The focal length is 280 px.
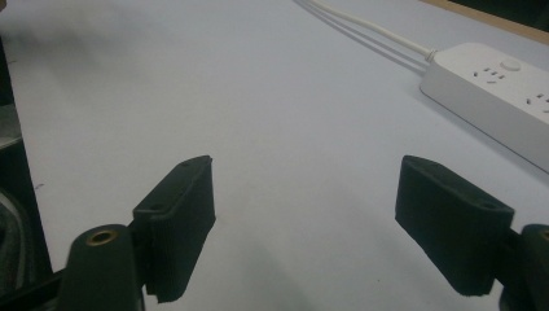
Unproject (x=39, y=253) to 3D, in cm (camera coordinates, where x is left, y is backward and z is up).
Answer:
(12.8, -15.3, -5.4)

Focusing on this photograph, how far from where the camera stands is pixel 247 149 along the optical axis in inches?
8.25

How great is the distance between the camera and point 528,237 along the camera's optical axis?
2.39 inches

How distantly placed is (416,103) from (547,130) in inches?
3.49

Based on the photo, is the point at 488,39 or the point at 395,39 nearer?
the point at 395,39

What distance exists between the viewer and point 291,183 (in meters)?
0.19

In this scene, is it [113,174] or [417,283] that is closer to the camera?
[417,283]

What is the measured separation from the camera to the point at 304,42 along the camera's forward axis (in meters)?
0.33

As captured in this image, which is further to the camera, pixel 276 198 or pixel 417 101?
pixel 417 101

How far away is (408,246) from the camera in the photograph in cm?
16.0

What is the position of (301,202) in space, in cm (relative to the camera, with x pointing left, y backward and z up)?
(-1.7, -17.9, -3.0)

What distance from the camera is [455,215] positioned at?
0.238 feet

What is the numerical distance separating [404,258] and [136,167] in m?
0.18

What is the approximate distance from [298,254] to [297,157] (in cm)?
7.2

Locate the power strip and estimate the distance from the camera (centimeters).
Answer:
[497,97], 20.4 centimeters

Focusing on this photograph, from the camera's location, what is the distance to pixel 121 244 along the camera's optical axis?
0.06 meters

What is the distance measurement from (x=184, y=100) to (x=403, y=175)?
20.5 centimetres

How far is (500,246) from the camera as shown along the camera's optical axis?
6.6 cm
